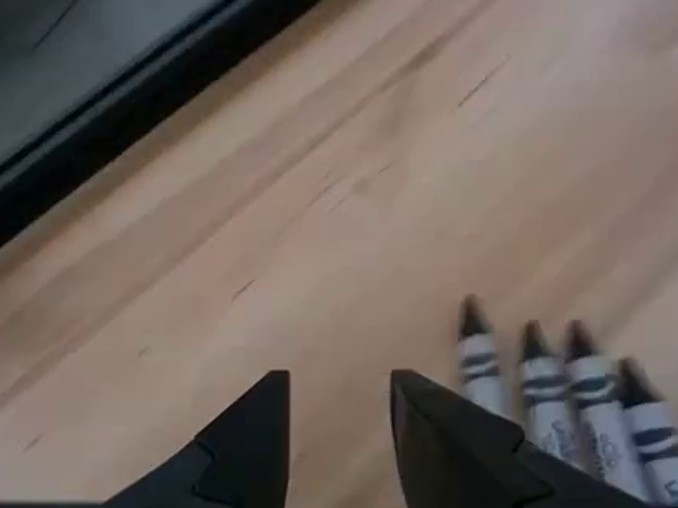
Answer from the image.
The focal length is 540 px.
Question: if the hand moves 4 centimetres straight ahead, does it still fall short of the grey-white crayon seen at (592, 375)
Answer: No

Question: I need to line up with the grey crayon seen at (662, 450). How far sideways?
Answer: 0.066 metres to the right

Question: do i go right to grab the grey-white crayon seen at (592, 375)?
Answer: Yes

